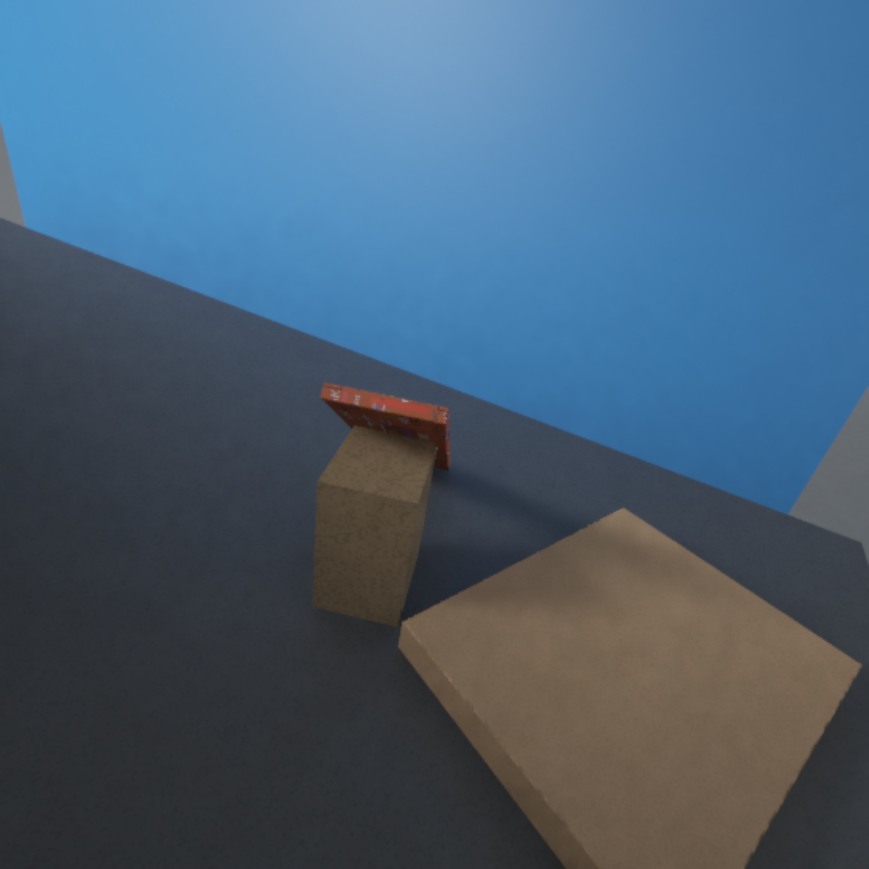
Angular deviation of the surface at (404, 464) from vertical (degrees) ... 90°
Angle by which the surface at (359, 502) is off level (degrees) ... 90°
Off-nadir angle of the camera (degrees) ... 61°
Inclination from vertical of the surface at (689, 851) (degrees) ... 90°
